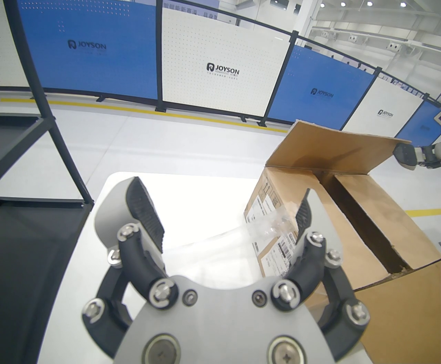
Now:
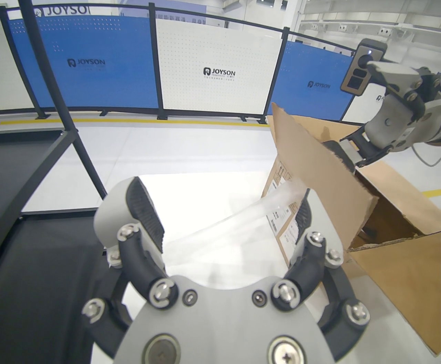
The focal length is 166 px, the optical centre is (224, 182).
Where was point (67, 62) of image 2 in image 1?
[67, 44]
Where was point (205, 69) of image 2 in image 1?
[209, 64]
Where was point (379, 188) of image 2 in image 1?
[364, 213]
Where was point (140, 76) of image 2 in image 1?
[141, 65]
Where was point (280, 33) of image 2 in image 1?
[289, 36]
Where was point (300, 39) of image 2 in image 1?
[310, 45]
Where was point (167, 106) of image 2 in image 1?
[167, 98]
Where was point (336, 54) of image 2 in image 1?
[343, 64]
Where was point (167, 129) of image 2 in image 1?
[165, 122]
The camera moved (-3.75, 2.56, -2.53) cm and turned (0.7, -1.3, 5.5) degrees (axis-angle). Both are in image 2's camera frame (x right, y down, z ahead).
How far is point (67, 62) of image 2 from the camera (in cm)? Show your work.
Match in image 1: (67, 44)
Lens distortion: too large to triangulate
Depth by eye ≈ 159.3 cm
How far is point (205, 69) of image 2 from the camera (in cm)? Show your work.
Match in image 1: (209, 64)
Lens distortion: small
Corrected for the turn = (209, 64) rotated by (-0.7, 1.3, -5.5) degrees = (202, 69)
Disparity in x = 202 − 205 = -3 px, too small to triangulate
Depth by eye ≈ 198.5 cm
